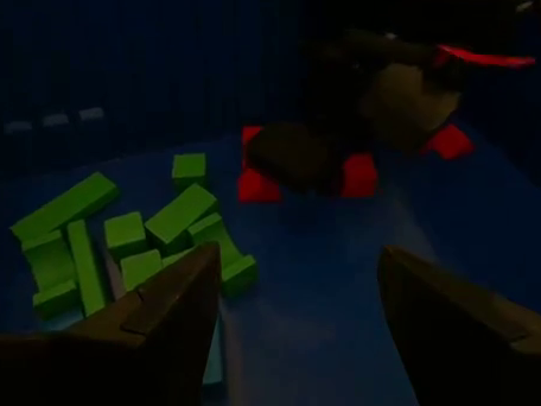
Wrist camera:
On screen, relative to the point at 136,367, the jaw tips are higher.
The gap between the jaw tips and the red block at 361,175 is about 271 mm.
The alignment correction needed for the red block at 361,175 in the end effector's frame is 88 mm to the right and 56 mm down.
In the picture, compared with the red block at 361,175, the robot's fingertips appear lower.
